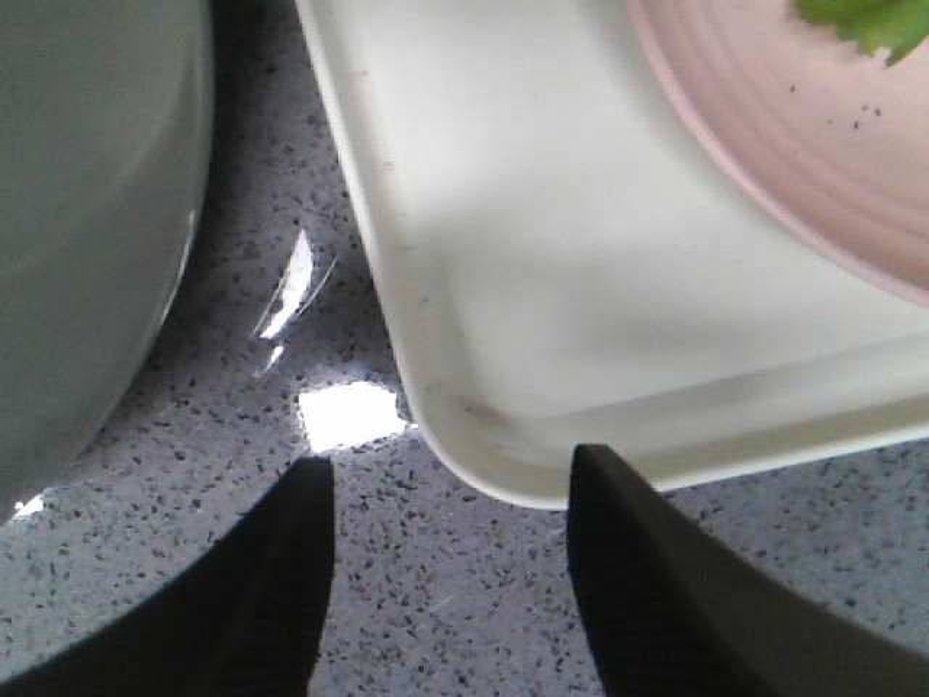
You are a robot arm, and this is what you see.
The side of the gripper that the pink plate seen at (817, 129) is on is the right.
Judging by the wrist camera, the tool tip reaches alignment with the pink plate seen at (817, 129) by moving up.
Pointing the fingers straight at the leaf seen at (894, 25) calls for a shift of 85 millimeters right and 74 millimeters up.
